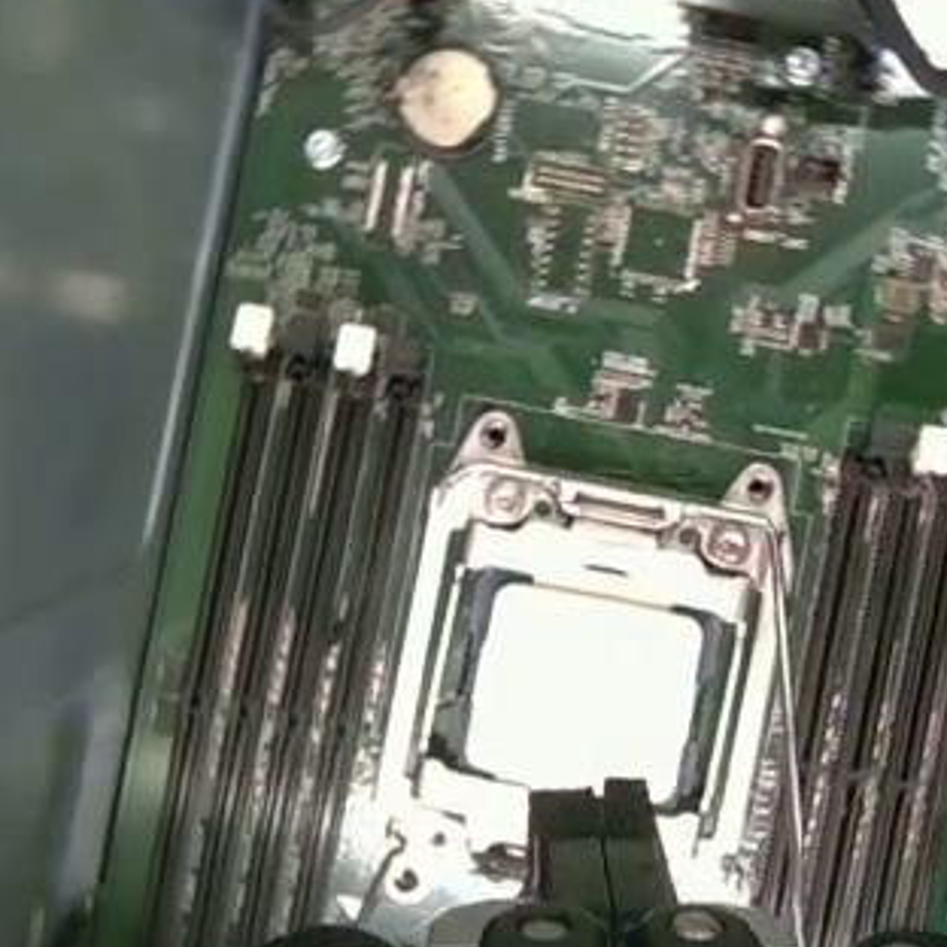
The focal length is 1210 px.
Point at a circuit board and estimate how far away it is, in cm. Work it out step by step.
Position in the image: (696, 256)
Endpoints: (796, 37), (796, 915)
Size in the image = 915 - 37 = 878 px
Actual size ~ 18.0 cm
Distance from the camera = focal length * actual size / size in the image = 1210 * 18.0 / 878 = 24.8 cm
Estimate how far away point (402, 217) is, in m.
0.25
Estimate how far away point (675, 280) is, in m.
0.25
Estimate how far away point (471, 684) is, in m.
0.24
